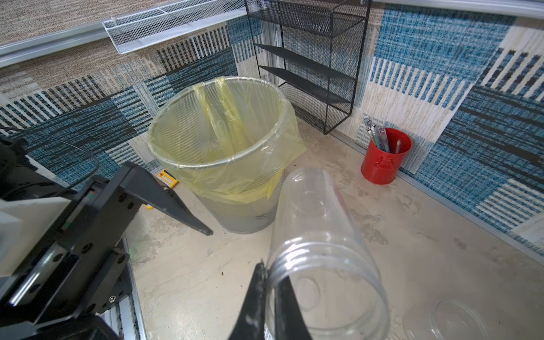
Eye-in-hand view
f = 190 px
Pixel (192, 11) — depth? (in mm) No need to be exact. -> Approx. 548 millimeters.
How far does pixel (472, 179) lie from the point of view of this shot? (in mm) No need to be exact. -> Approx. 447 millimeters.
Please determine how far apart pixel (193, 168) and pixel (466, 43) are. (in mm) No need to be exact. -> Approx. 526 millimeters.
Tell me the distance between the camera and pixel (376, 73). (in mm) No need to be exact. -> Approx. 508 millimeters.
Please determine whether pixel (466, 43) is closer to the camera than pixel (405, 199). -> Yes.
What is the distance between pixel (183, 87) and pixel (472, 179), measured point to point? (in mm) No need to be exact. -> Approx. 863 millimeters.
I'd like to know the distance between pixel (405, 199) and pixel (376, 73). (in mm) No need to be exact. -> Approx. 320 millimeters.
